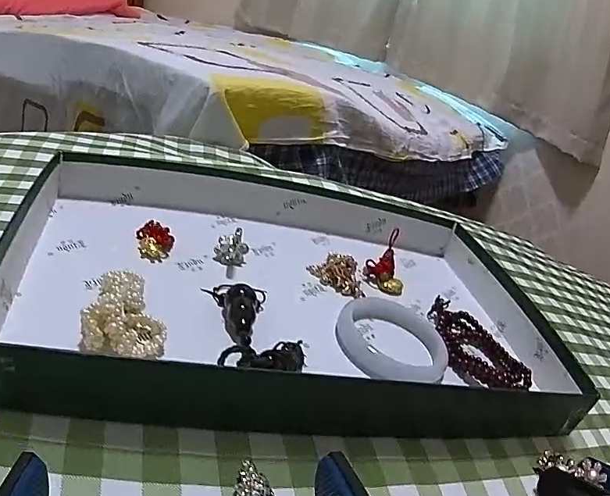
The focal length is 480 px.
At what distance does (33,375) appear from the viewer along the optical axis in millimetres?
144

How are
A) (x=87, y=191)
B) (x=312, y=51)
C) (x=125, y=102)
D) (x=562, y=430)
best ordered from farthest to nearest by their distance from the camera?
(x=312, y=51) > (x=125, y=102) > (x=87, y=191) > (x=562, y=430)

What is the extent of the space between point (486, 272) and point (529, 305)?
2.14 inches

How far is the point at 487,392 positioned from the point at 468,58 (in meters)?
1.709

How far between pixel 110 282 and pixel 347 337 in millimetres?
128

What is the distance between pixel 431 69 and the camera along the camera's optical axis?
68.43 inches

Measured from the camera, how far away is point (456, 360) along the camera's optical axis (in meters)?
0.275

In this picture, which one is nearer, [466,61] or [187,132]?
[187,132]

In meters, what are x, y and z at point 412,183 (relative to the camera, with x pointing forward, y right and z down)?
(1.144, 0.262, -0.161)

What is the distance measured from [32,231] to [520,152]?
1786mm

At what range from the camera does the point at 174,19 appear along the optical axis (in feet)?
7.635

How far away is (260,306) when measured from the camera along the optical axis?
0.266 metres

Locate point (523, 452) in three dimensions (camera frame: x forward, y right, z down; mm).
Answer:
(232, 128, 103)

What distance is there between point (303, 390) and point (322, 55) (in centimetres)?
187.5

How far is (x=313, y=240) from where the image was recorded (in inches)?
14.48

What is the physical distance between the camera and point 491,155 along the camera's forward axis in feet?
5.142

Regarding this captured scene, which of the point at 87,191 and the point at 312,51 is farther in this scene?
the point at 312,51

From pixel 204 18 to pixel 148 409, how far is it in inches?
102.86

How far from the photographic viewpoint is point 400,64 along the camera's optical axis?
71.78 inches

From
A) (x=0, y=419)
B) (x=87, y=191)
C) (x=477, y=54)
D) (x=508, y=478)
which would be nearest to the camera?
(x=0, y=419)

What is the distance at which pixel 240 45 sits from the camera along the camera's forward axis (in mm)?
1296

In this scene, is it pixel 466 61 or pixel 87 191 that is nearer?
pixel 87 191

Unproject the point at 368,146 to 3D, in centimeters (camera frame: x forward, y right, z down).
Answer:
(88.1, 12.2, -18.9)
